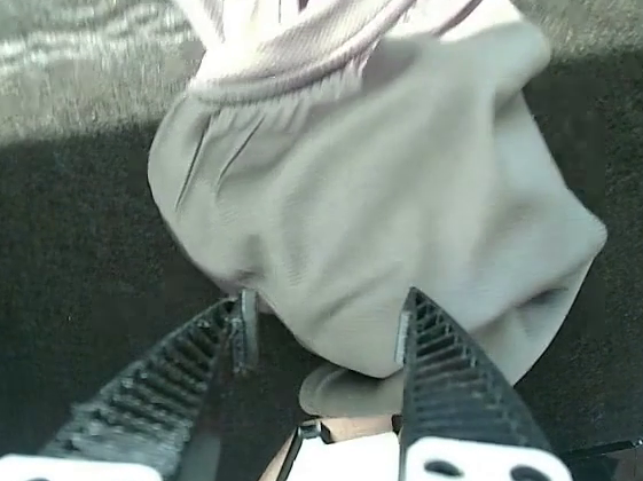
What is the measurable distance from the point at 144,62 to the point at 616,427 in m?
0.285

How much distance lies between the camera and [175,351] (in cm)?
10.7

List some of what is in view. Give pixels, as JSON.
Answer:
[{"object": "grey shirt", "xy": [382, 220]}]

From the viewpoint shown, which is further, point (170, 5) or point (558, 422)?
point (558, 422)

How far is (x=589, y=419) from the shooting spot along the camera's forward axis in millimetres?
273

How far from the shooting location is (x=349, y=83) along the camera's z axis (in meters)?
0.201

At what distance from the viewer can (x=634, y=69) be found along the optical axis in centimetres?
21.1

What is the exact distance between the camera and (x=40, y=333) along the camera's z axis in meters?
0.237

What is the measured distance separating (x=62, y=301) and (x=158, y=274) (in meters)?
0.047

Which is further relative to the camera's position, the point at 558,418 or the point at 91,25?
the point at 558,418

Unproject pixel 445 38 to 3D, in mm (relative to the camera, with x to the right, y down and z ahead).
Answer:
(47, -77, 201)

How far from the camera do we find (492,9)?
0.200 m

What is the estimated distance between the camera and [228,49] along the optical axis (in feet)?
0.641

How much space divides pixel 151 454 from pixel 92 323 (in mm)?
175

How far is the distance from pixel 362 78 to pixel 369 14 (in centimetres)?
2.3

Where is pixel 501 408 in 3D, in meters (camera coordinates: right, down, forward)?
(0.031, 0.029, 0.092)

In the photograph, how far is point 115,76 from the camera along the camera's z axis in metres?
0.200
